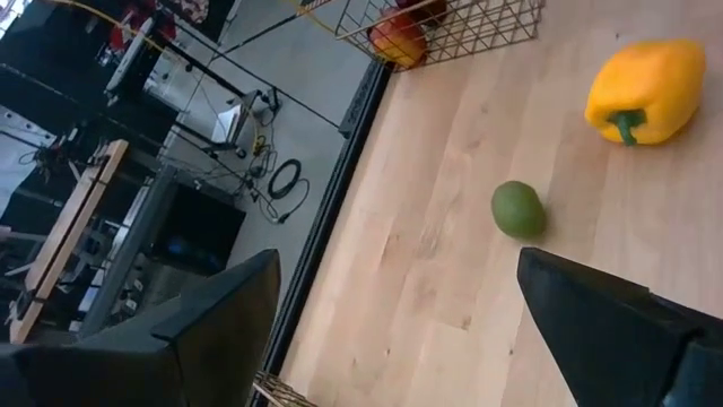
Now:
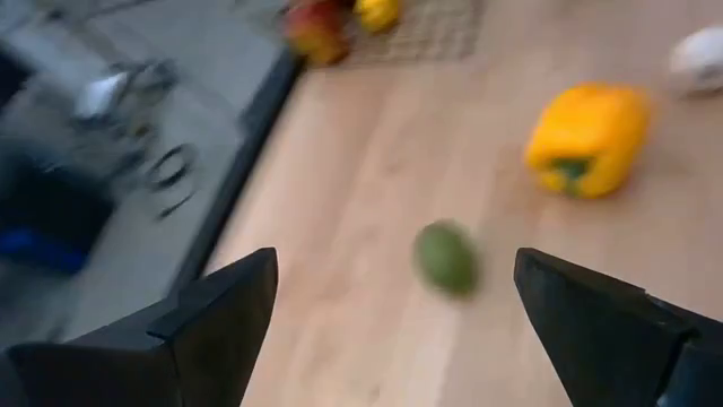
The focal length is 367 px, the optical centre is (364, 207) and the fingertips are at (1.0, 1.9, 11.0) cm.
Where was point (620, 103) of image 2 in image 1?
[666, 55]
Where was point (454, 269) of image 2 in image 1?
[525, 217]
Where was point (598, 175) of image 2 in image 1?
[651, 124]
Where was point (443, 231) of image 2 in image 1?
[514, 187]
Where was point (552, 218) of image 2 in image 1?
[618, 167]
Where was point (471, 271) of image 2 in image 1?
[542, 218]
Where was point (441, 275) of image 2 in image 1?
[513, 226]
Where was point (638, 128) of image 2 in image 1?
[683, 75]
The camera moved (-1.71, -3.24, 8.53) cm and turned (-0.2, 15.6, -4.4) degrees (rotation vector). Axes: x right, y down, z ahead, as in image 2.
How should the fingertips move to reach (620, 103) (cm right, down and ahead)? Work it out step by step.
Match in image 1: (666, 55)
Lens distortion: small
Corrected for the turn = (666, 55) rotated by (0.2, -15.6, 4.4) degrees = (535, 94)
Parallax in x = 535 - 620 = -85 px
Pixels from centre = 535 - 364 = 171 px
Depth = (focal length * move right - pixels from centre * move ahead) / parallax = (367 * (-1.71) - 171 * 8.53) / (-85) = (-627.57 - 1458.63) / (-85) = -2086.2 / (-85) = 24.5 cm
Right of the camera ~ 17.3 cm
Down from the camera ~ -7.1 cm
Offset = (right, down, depth) - fingertips = (17.3, -7.1, 24.5) - (1.0, 1.9, 11.0) = (16.3, -9.0, 13.5) cm
Between the fingers? no
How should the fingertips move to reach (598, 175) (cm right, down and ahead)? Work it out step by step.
Match in image 1: (651, 124)
Lens distortion: small
Corrected for the turn = (651, 124) rotated by (0.2, -15.6, 4.4) degrees = (520, 151)
Parallax in x = 520 - 598 = -78 px
Pixels from centre = 520 - 364 = 156 px
Depth = (focal length * move right - pixels from centre * move ahead) / parallax = (367 * (-1.71) - 156 * 8.53) / (-78) = (-627.57 - 1330.68) / (-78) = -1958.25 / (-78) = 25.1 cm
Right of the camera ~ 16.2 cm
Down from the camera ~ -2.2 cm
Offset = (right, down, depth) - fingertips = (16.2, -2.2, 25.1) - (1.0, 1.9, 11.0) = (15.2, -4.1, 14.1) cm
Between the fingers? no
